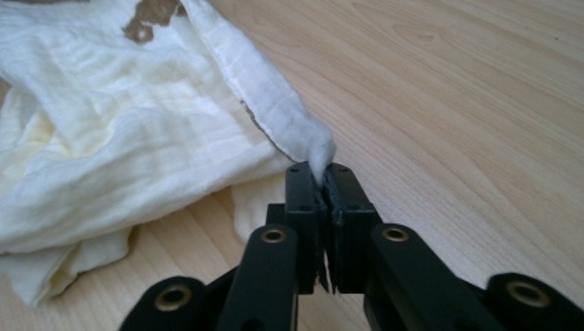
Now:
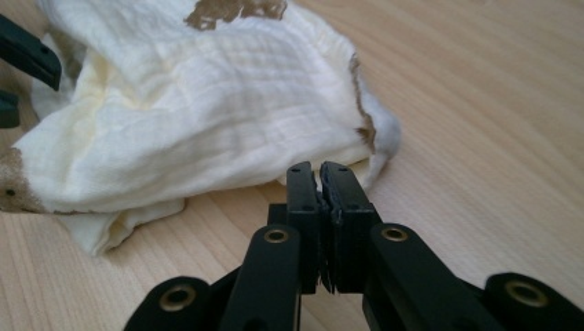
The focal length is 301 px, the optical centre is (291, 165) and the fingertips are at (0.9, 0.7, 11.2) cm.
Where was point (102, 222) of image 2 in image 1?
[43, 274]
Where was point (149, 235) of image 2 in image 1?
[97, 282]
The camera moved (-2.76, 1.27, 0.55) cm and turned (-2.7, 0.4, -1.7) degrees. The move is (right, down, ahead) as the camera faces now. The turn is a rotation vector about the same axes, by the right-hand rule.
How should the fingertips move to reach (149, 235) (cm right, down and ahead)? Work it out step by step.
In image 1: (97, 282)
Lens distortion: small
Corrected for the turn = (97, 282) rotated by (2.7, -0.4, 1.7) degrees = (94, 261)
Disparity in x = 94 - 149 = -55 px
Pixels from centre = 94 - 291 = -197 px
Depth = (focal length × move right - pixels from centre × move ahead) / disparity = (301 × (-2.76) - (-197) × 0.55) / (-55) = (-830.76 - (-108.35)) / (-55) = -722.41 / (-55) = 13.1 cm
Right of the camera = (x - centre x) × depth / focal length = (149 - 291) × 13.1 / 301 = -6.2 cm
Down from the camera = (y - centre y) × depth / focal length = (235 - 165) × 13.1 / 301 = 3.0 cm
From the fingertips = (right, down, depth) - fingertips = (-6.2, 3.0, 13.1) - (0.9, 0.7, 11.2) = (-7.1, 2.3, 1.9) cm
Between the fingers? no
